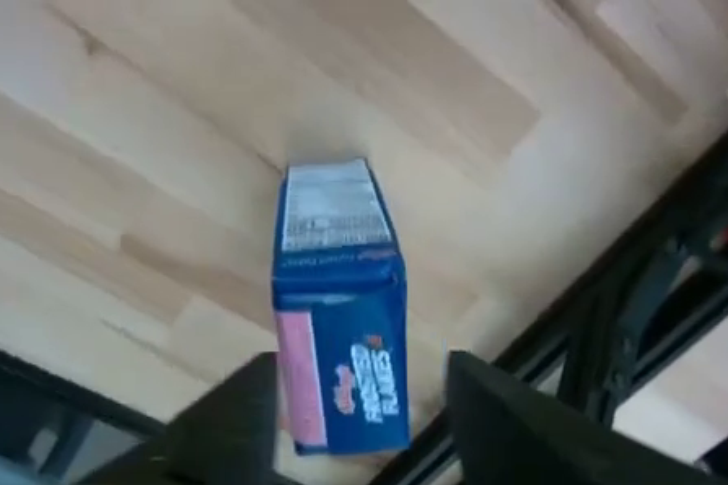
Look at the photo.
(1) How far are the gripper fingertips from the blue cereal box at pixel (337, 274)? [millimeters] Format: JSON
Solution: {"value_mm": 51}
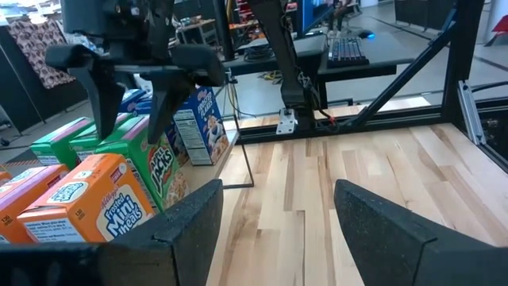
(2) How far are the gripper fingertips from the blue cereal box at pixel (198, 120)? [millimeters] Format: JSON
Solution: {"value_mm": 290}
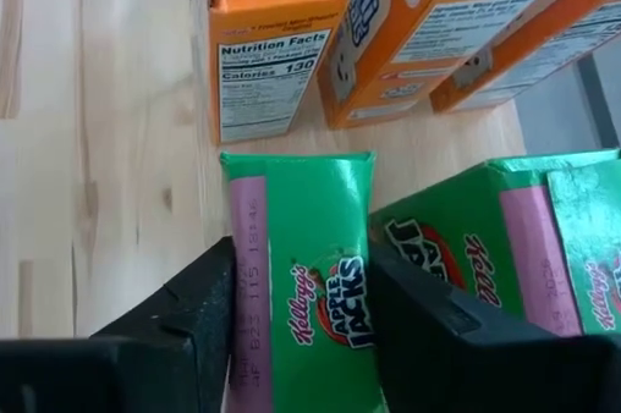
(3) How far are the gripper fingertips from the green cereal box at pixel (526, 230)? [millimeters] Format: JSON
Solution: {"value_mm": 56}
